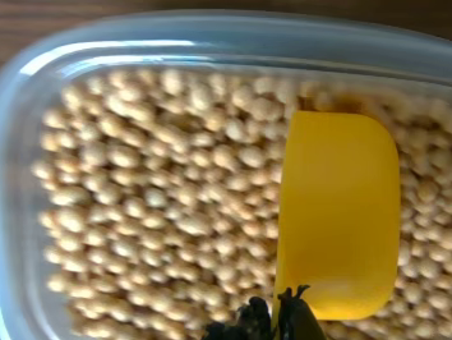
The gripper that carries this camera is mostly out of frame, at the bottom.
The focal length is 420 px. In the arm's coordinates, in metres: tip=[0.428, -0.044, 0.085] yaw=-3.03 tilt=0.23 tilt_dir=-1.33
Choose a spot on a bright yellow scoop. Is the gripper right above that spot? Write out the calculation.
Bright yellow scoop: at (337, 244)
Spot straight below the gripper: (265, 271)
Error right in the picture ≈ 0.020 m
Error up in the picture ≈ 0.016 m
Picture right, in the arm's axes = (cos(yaw), sin(yaw)) = (cos(-3.03), sin(-3.03)) = (-0.994, -0.111)
Picture up, in the arm's axes = (-sin(yaw), cos(yaw)) = (0.111, -0.994)
Move = error right × picture right + error up × picture up = 0.020 × (-0.994, -0.111) + 0.016 × (0.111, -0.994) = (-0.018, -0.018) m
Goal = tip + move = (0.428, -0.044) + (-0.018, -0.018) = (0.410, -0.062) m
Length of the move = √((-0.018)² + (-0.018)²) = 0.025 m
Lined up (within 0.02 m)? 0.025 ≥ 0.02, so no
